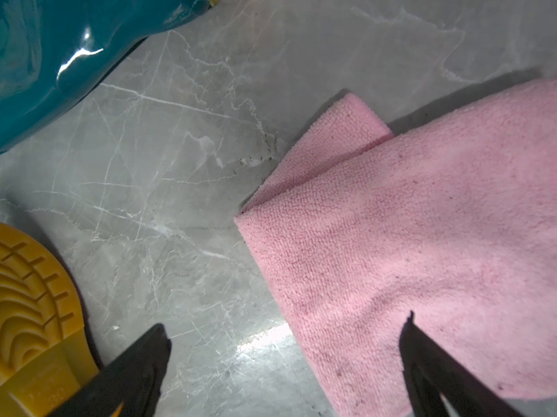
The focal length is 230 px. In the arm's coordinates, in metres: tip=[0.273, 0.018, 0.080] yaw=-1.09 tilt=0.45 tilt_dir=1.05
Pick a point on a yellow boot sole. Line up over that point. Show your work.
Yellow boot sole: at (12, 358)
Spot straight below the gripper: (292, 290)
Offset right in the picture ≈ -0.196 m
Offset up in the picture ≈ -0.057 m
Picture right, in the arm's axes = (cos(yaw), sin(yaw)) = (cos(-1.09), sin(-1.09)) = (0.462, -0.887)
Picture up, in the arm's axes = (-sin(yaw), cos(yaw)) = (0.887, 0.462)
Move = offset right * picture right + offset up * picture up = -0.196 * (0.462, -0.887) + (-0.057) * (0.887, 0.462) = (-0.141, 0.148) m
Target = tip + move = (0.273, 0.018) + (-0.141, 0.148) = (0.132, 0.166) m
Length of the move = sqrt((-0.141)^2 + 0.148^2) = 0.204 m
Lined up before moving (within 0.02 m)? 0.204 >= 0.02, so no
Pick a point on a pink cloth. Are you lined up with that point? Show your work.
Pink cloth: at (444, 220)
Spot straight below the gripper: (292, 290)
Offset right in the picture ≈ 0.081 m
Offset up in the picture ≈ 0.040 m
Picture right, in the arm's axes = (cos(yaw), sin(yaw)) = (cos(-1.09), sin(-1.09)) = (0.462, -0.887)
Picture up, in the arm's axes = (-sin(yaw), cos(yaw)) = (0.887, 0.462)
Move = offset right * picture right + offset up * picture up = 0.081 * (0.462, -0.887) + 0.040 * (0.887, 0.462) = (0.073, -0.053) m
Target = tip + move = (0.273, 0.018) + (0.073, -0.053) = (0.346, -0.035) m
Length of the move = sqrt(0.073^2 + (-0.053)^2) = 0.090 m
Lined up (within 0.02 m)? 0.090 >= 0.02, so no
